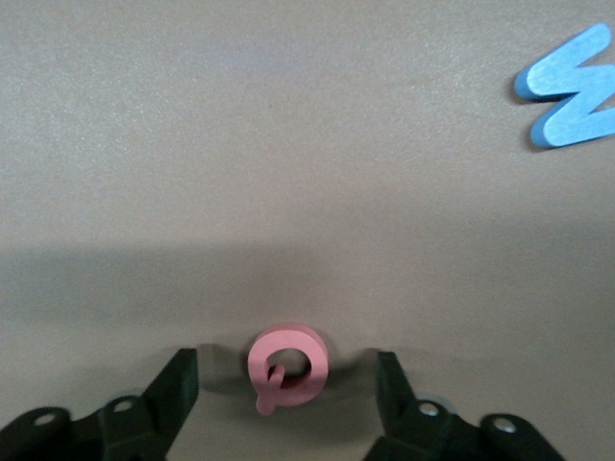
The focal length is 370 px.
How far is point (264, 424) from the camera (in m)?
0.158
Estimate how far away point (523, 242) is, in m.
0.144
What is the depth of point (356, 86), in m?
0.137
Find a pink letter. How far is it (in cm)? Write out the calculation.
Pixel: (293, 393)
Opposite edges: (279, 323), (297, 404)
Span in the image = √((297 − 279)² + (404 − 323)²) = 83 px
Physical span ≈ 3.3 cm
Distance = focal length × physical span / span in the image = 370 × 3.3 / 83 = 14.7 cm
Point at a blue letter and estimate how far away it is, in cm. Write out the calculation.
Pixel: (555, 77)
Opposite edges: (559, 47), (582, 140)
Span in the image = √((582 − 559)² + (140 − 47)²) = 96 px
Physical span ≈ 3.3 cm
Distance = focal length × physical span / span in the image = 370 × 3.3 / 96 = 12.7 cm
